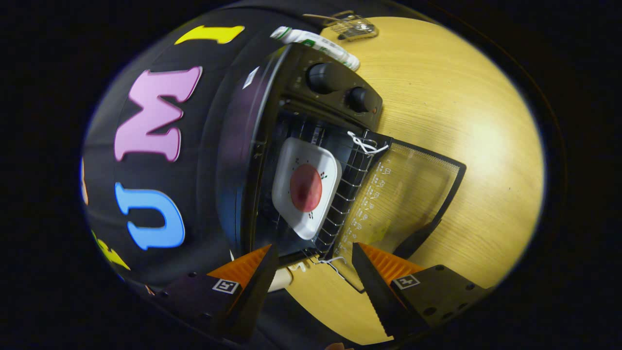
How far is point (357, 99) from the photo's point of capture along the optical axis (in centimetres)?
15.5

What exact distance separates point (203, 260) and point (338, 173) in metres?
0.762

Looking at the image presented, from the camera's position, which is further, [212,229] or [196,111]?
[212,229]

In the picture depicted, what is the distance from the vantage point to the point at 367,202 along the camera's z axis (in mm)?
259

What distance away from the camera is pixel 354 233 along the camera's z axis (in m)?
0.275

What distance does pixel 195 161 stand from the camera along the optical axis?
1.356 feet

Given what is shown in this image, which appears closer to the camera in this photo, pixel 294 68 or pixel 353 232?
pixel 294 68

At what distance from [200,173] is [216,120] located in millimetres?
208

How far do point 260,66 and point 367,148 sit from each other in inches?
6.67

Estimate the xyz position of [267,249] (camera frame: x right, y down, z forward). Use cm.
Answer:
(-4.6, 7.4, 13.3)

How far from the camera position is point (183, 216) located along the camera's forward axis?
1.402ft

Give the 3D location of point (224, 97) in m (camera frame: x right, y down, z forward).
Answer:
(-0.298, -0.317, 0.390)

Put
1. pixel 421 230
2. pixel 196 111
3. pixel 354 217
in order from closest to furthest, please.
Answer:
pixel 421 230 < pixel 354 217 < pixel 196 111

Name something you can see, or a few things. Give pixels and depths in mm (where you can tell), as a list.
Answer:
- wooden table (462, 121)
- white square plate (302, 179): 248 mm
- wire rack (347, 194)
- black toaster oven (272, 146)

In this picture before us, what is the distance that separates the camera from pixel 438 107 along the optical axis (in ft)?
0.514

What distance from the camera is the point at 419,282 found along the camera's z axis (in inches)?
2.19

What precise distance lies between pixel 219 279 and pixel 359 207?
0.806 feet

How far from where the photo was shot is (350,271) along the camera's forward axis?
276mm
